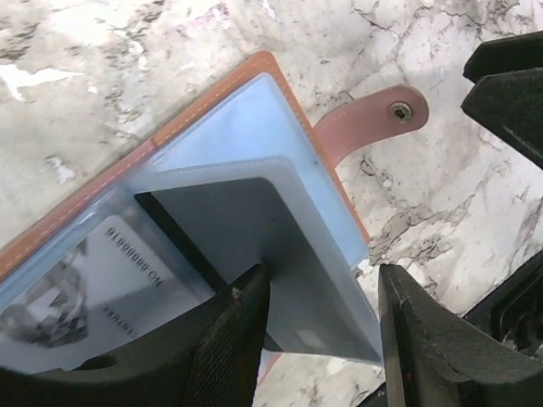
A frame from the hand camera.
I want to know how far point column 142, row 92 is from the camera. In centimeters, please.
Approximately 15.7 centimeters.
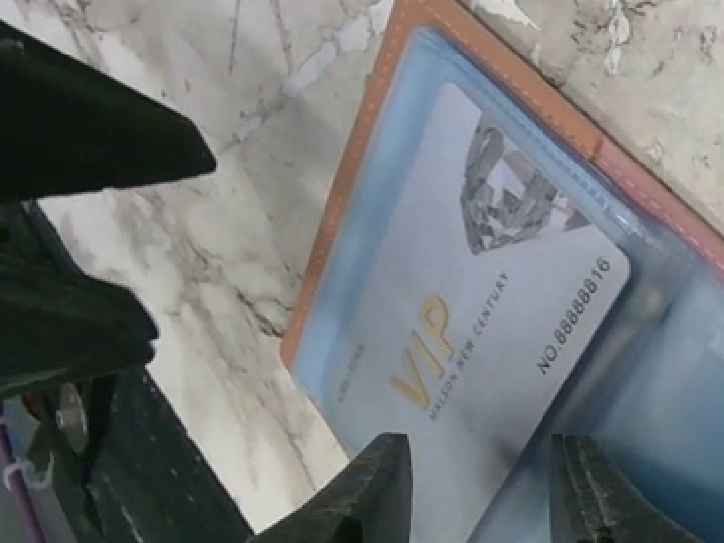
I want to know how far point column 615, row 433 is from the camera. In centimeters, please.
Approximately 13.6 centimeters.
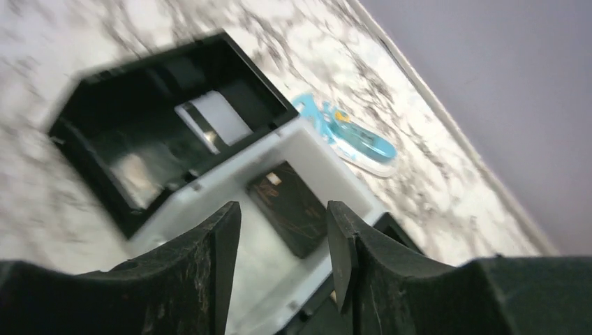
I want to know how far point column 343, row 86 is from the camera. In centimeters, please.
Approximately 44.9 centimeters.
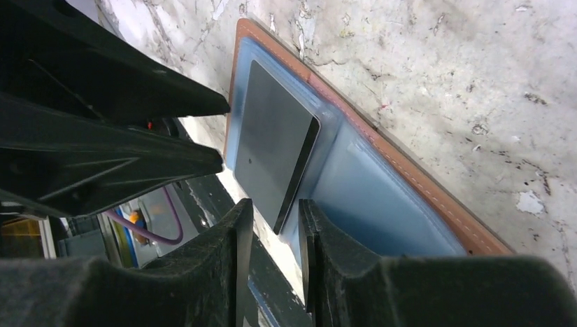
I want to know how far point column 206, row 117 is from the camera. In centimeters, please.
Approximately 25.3 centimeters.
